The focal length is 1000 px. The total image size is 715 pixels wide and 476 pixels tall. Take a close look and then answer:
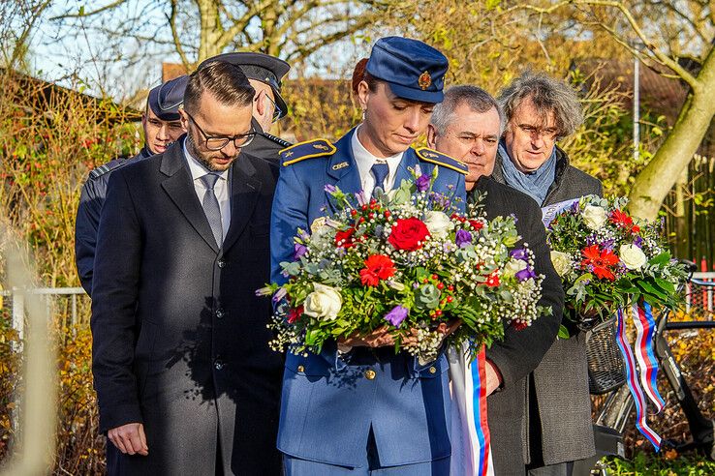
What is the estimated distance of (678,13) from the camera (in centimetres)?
1944

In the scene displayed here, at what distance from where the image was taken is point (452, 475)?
3350 mm

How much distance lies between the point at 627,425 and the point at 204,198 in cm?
457

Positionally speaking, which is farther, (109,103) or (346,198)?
(109,103)

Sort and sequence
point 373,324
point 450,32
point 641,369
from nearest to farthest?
point 373,324 → point 641,369 → point 450,32

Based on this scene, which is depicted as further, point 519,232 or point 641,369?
point 641,369

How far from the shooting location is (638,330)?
188 inches

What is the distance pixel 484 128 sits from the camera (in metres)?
3.85

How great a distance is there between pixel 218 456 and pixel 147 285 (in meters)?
0.66

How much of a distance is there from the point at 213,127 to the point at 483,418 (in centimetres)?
138

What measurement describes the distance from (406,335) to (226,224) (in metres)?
1.08

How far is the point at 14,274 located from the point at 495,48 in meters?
5.05

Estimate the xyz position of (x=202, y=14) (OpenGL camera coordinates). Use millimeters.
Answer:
(-1846, 2680, -11992)

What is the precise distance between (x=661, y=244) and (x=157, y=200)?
2.08 metres

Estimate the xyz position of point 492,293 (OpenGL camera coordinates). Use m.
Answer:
(0.39, -0.16, -2.88)

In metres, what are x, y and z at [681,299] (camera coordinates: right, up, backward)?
(1.40, -0.27, -4.34)

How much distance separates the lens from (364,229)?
9.36ft

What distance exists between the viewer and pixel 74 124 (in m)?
9.34

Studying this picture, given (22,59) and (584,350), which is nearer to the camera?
(584,350)

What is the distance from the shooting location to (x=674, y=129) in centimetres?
1128

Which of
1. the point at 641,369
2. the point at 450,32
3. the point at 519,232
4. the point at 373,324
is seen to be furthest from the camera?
the point at 450,32

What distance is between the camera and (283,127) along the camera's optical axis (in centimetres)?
1742

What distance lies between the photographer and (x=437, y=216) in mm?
2871
